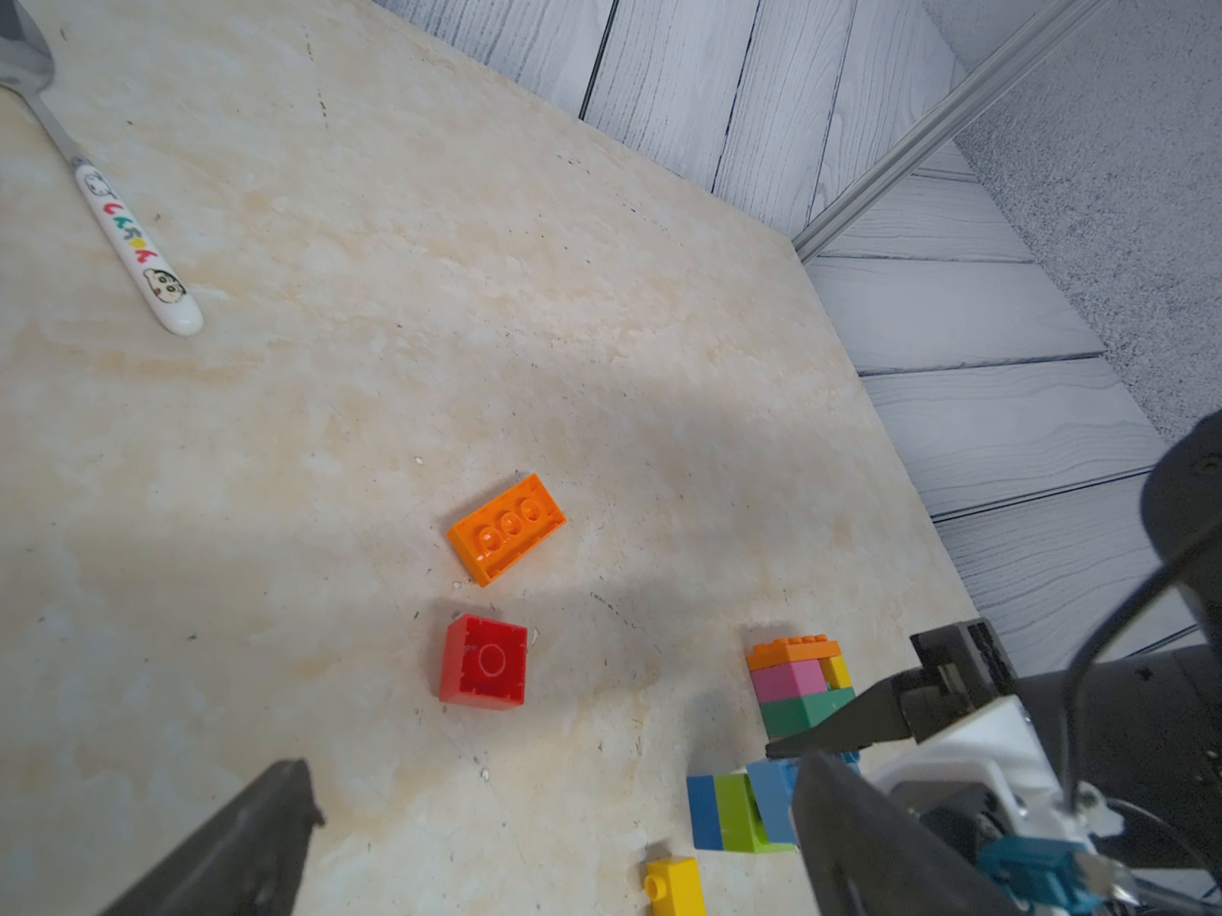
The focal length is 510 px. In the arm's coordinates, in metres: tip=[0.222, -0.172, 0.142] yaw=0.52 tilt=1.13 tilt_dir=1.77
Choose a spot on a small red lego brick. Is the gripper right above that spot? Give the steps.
Small red lego brick: pixel (486, 646)
Going straight down, the gripper lands at: (340, 803)
Gap right in the image ≈ 0.044 m
Gap up in the image ≈ 0.055 m
Image right, in the arm's axes = (cos(yaw), sin(yaw)) = (cos(0.52), sin(0.52)) = (0.868, 0.497)
Image up, in the arm's axes = (-sin(yaw), cos(yaw)) = (-0.497, 0.868)
Move = gap right * image right + gap up * image up = 0.044 * (0.868, 0.497) + 0.055 * (-0.497, 0.868) = (0.011, 0.070) m
New position = tip + move = (0.222, -0.172) + (0.011, 0.070) = (0.233, -0.102) m
Distance to move = sqrt(0.011^2 + 0.070^2) = 0.071 m
Lined up (within 0.02 m)? 0.071 >= 0.02, so no
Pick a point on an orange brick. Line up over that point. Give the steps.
Orange brick: pixel (512, 525)
Going straight down, the gripper lands at: (340, 803)
Gap right in the image ≈ 0.061 m
Gap up in the image ≈ 0.118 m
Image right, in the arm's axes = (cos(yaw), sin(yaw)) = (cos(0.52), sin(0.52)) = (0.868, 0.497)
Image up, in the arm's axes = (-sin(yaw), cos(yaw)) = (-0.497, 0.868)
Move = gap right * image right + gap up * image up = 0.061 * (0.868, 0.497) + 0.118 * (-0.497, 0.868) = (-0.006, 0.133) m
New position = tip + move = (0.222, -0.172) + (-0.006, 0.133) = (0.216, -0.039) m
Distance to move = sqrt((-0.006)^2 + 0.133^2) = 0.133 m
Lined up before moving (within 0.02 m)? 0.133 >= 0.02, so no
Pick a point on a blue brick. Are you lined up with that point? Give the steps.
Blue brick: pixel (701, 783)
Going straight down, the gripper lands at: (340, 803)
Gap right in the image ≈ 0.179 m
Gap up in the image ≈ 0.011 m
Image right, in the arm's axes = (cos(yaw), sin(yaw)) = (cos(0.52), sin(0.52)) = (0.868, 0.497)
Image up, in the arm's axes = (-sin(yaw), cos(yaw)) = (-0.497, 0.868)
Move = gap right * image right + gap up * image up = 0.179 * (0.868, 0.497) + 0.011 * (-0.497, 0.868) = (0.150, 0.099) m
New position = tip + move = (0.222, -0.172) + (0.150, 0.099) = (0.372, -0.073) m
Distance to move = sqrt(0.150^2 + 0.099^2) = 0.180 m
Lined up (within 0.02 m)? 0.180 >= 0.02, so no
